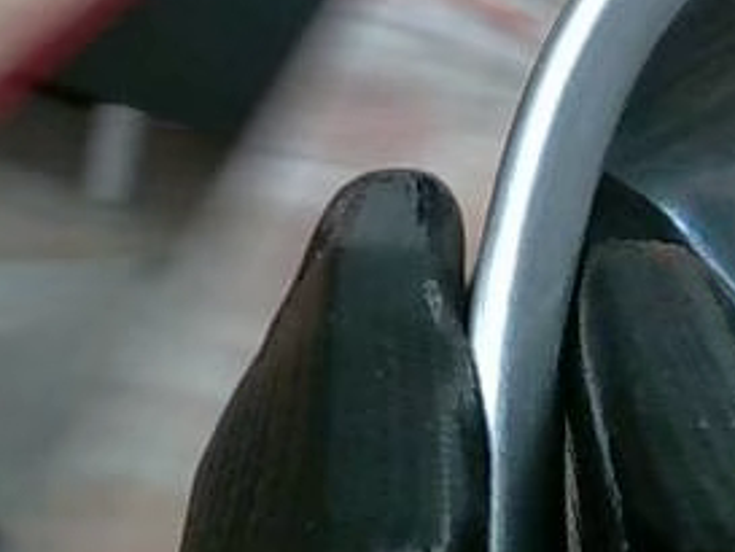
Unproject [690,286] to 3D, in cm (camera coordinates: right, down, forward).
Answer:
(2.1, 0.1, 7.2)

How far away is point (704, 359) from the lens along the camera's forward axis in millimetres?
67

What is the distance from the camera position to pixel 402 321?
6.8cm

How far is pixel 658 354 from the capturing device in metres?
0.068

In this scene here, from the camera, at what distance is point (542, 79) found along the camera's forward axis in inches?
3.26

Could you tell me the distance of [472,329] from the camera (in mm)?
74

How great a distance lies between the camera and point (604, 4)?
0.281 ft

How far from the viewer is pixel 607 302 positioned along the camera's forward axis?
0.072 metres

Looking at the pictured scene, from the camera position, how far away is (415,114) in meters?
0.449

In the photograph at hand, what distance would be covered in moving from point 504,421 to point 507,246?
0.039ft

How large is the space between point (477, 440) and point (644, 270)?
0.018 meters

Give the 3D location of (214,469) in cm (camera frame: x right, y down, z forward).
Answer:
(-0.9, 1.1, 6.8)

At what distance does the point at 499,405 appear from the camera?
72 mm

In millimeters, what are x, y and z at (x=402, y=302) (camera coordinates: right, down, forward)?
(2, 2, 69)
